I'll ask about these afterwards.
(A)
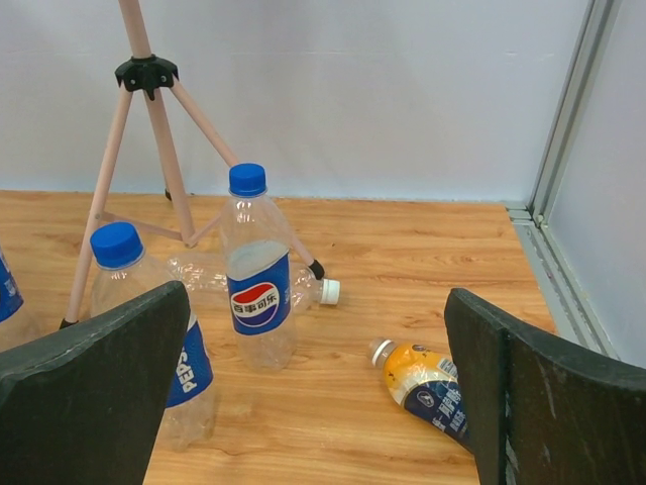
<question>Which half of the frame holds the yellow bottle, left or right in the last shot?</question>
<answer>Right.</answer>
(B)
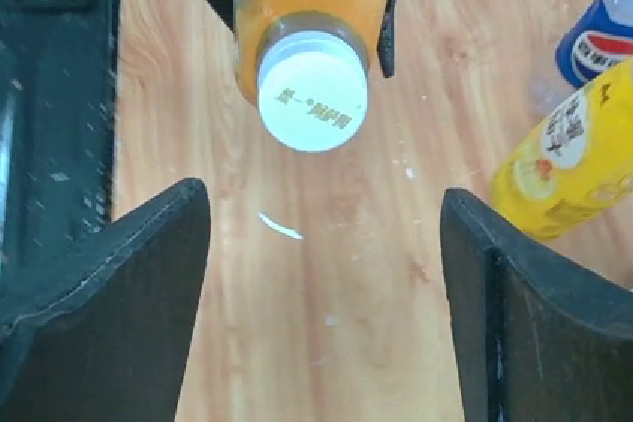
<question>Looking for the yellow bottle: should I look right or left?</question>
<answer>Right.</answer>
